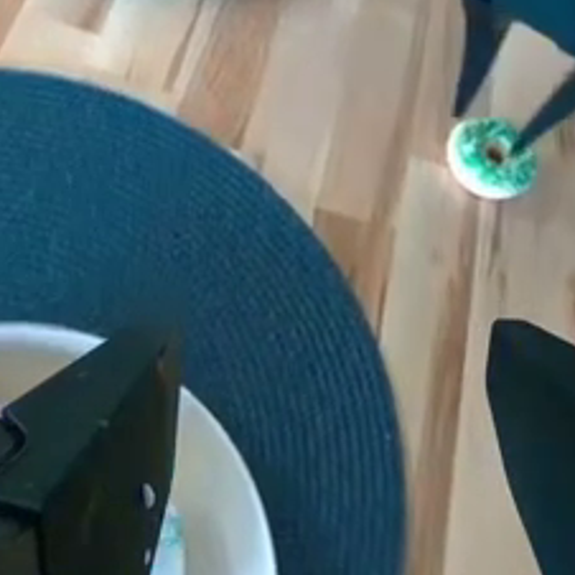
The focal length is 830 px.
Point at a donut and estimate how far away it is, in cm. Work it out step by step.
Location: (494, 171)
Edges: (449, 159), (535, 159)
Size in the image = 535 − 449 = 86 px
Actual size ≈ 5.0 cm
Distance from the camera = focal length × actual size ÷ size in the image = 830 × 5.0 ÷ 86 = 48.3 cm
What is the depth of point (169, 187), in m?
0.412
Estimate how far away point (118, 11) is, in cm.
46.0
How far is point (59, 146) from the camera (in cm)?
40.8
